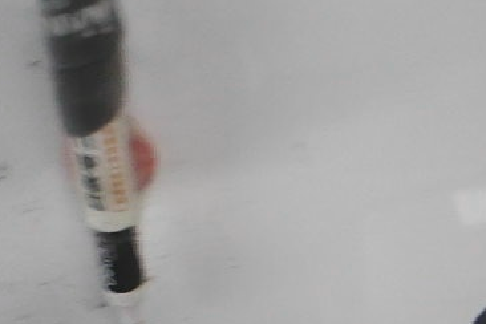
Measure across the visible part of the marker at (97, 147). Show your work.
Actual span ≈ 1.8 cm
Edge pixels: (69, 153), (129, 142)
Apparent span = √((129 − 69)² + (153 − 142)²) = 61 px
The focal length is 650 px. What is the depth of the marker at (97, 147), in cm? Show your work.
Distance from the camera = focal length × actual span / apparent span = 650 × 1.8 / 61 = 19.2 cm
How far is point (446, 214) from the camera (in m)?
0.27
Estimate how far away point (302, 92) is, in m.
0.23
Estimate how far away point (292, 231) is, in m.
0.26
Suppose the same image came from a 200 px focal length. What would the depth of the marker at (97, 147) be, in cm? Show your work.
Distance from the camera = focal length × actual span / apparent span = 200 × 1.8 / 61 = 5.9 cm
